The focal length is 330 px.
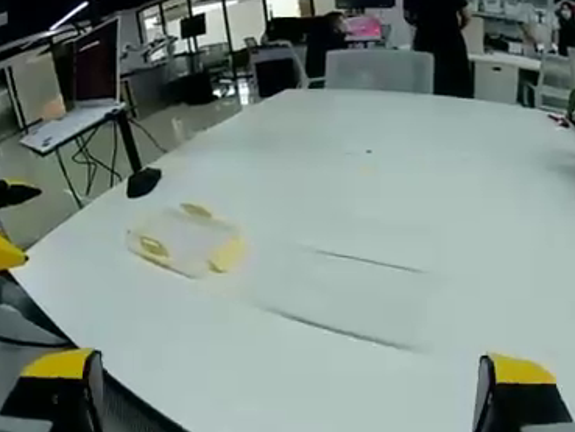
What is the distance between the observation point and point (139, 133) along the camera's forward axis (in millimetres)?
3873

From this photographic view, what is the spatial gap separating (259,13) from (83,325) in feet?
18.92

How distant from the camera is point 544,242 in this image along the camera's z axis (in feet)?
1.16

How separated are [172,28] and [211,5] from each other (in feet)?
2.94

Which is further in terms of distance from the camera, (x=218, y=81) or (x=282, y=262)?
(x=218, y=81)

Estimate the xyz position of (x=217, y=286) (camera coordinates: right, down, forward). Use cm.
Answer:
(-8.4, 8.5, 38.5)

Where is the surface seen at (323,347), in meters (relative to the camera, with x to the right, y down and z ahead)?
(0.034, 0.126, 0.297)

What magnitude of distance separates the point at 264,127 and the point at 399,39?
395.9 cm

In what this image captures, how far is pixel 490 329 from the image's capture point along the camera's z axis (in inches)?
10.72

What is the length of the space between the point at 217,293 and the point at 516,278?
35.9cm

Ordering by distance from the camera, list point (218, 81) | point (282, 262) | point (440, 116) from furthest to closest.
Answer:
point (218, 81), point (440, 116), point (282, 262)

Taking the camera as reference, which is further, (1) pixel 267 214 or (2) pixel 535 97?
(2) pixel 535 97

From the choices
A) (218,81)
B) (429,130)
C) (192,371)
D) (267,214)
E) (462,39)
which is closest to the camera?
(192,371)

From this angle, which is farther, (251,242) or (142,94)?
(142,94)

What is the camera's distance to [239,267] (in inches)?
16.14

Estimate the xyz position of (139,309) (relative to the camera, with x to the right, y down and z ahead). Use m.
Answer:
(-0.179, 0.116, 0.360)

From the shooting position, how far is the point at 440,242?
0.40 m

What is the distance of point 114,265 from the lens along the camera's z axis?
17.16 inches

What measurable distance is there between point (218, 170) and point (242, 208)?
0.578 ft

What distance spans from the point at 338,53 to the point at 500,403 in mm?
1375

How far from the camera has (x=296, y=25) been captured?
4171 mm

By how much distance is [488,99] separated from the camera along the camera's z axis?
2.29 metres

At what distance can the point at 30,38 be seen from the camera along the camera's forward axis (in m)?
3.91
